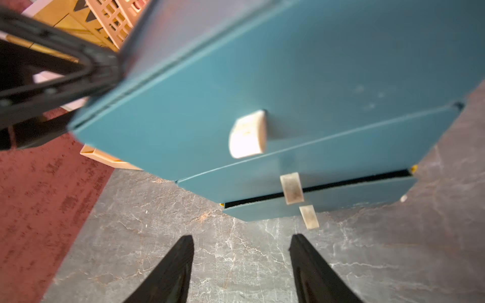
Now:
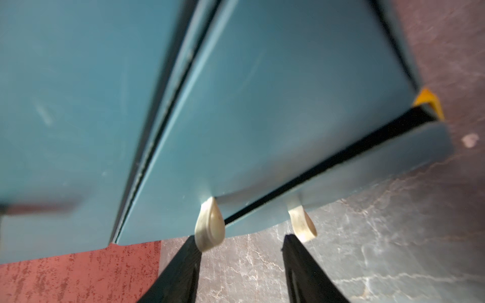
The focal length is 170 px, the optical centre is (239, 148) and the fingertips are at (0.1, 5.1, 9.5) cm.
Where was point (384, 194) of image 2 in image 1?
[355, 215]
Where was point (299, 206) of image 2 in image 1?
[310, 205]
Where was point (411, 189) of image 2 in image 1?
[370, 215]
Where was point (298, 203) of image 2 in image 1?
[310, 203]
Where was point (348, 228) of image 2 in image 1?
[326, 231]
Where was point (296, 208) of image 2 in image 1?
[308, 205]
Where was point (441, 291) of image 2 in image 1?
[374, 273]
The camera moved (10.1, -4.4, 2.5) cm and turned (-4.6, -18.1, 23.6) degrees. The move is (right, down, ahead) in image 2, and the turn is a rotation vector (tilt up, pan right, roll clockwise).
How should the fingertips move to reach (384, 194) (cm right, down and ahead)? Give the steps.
Match in image 1: (355, 215)
Lens distortion: small
Without the rotation = (355, 215) rotated by (4.6, 18.1, -23.6) degrees = (479, 139)
Disparity in x = 479 - 384 = 95 px
Pixels from centre = 479 - 239 = 240 px
Depth = (focal length · move right - pixels from centre · move ahead) / disparity = (170 · 10.1 - 240 · 2.5) / 95 = (1717 - 600) / 95 = 1117 / 95 = 11.8 cm
Right of the camera ≈ 10.1 cm
Down from the camera ≈ 3.0 cm
Offset = (right, down, depth) - fingertips = (10.1, 3.0, 11.8) - (0.1, 5.1, 9.5) = (10.0, -2.1, 2.3) cm
Between the fingers? no
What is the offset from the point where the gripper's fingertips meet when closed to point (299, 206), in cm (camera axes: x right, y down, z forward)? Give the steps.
Match in image 1: (310, 205)
Lens distortion: small
Without the rotation = (310, 205) rotated by (4.6, 18.1, -23.6) degrees = (402, 149)
Disparity in x = 402 - 299 = 103 px
Pixels from centre = 402 - 239 = 163 px
Depth = (focal length · move right - pixels from centre · move ahead) / disparity = (170 · 10.1 - 163 · 2.5) / 103 = (1717 - 407.5) / 103 = 1309.5 / 103 = 12.7 cm
Right of the camera ≈ 4.5 cm
Down from the camera ≈ 4.1 cm
Offset = (right, down, depth) - fingertips = (4.5, 4.1, 12.7) - (0.1, 5.1, 9.5) = (4.4, -1.0, 3.2) cm
Between the fingers? no
